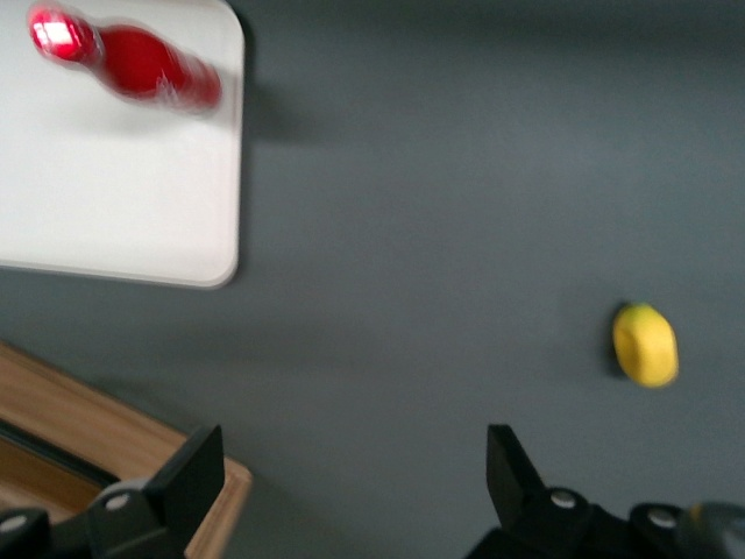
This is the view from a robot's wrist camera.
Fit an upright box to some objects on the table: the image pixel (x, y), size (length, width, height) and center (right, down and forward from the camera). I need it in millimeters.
yellow lemon: [645, 346], [76, 45, 59], [261, 61, 439] mm

